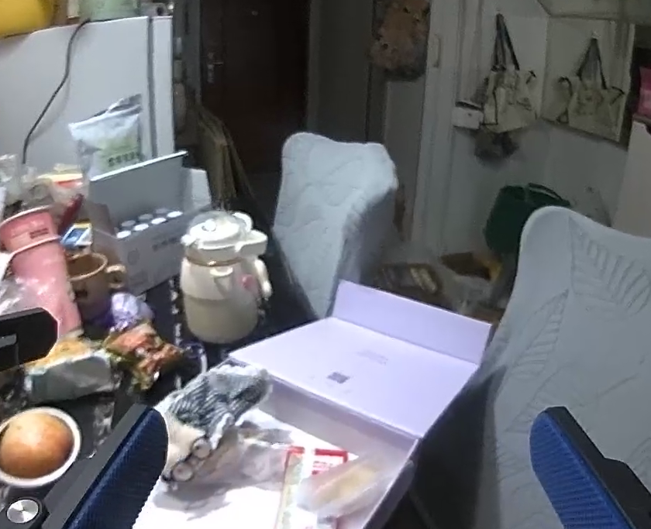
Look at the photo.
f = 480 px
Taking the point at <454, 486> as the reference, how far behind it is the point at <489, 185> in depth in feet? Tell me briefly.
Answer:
5.1 feet farther.
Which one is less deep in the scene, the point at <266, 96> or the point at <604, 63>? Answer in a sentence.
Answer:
The point at <604, 63> is nearer.
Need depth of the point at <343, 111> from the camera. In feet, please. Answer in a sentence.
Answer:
That's 11.3 feet.
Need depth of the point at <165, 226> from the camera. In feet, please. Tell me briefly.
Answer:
Roughly 2.4 feet from the viewpoint.
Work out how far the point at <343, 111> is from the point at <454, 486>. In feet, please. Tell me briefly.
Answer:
About 10.5 feet apart.
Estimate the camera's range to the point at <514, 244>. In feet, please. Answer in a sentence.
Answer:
That's 6.7 feet.
